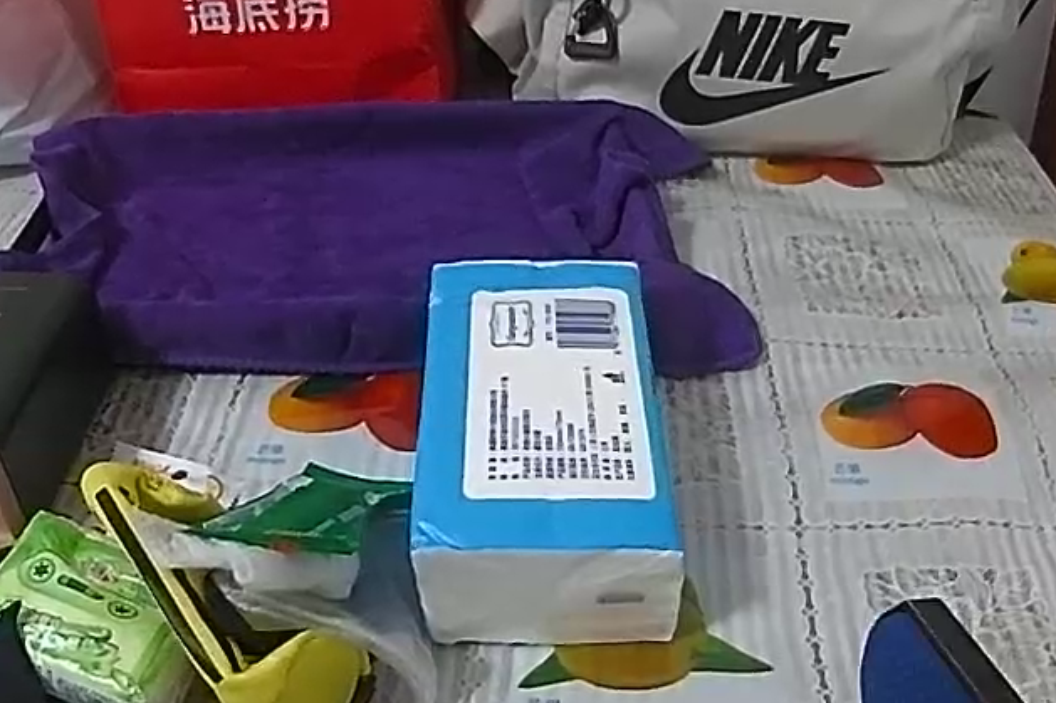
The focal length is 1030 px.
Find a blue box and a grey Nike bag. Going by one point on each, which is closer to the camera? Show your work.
Blue box: pixel (548, 537), depth ≈ 32.2 cm
Grey Nike bag: pixel (781, 7), depth ≈ 57.6 cm
Depths: 32.2 < 57.6
Answer: blue box
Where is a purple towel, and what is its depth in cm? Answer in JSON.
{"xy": [267, 242], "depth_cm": 57.0}
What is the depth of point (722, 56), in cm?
59.0
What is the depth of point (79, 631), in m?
0.299
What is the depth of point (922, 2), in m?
0.570
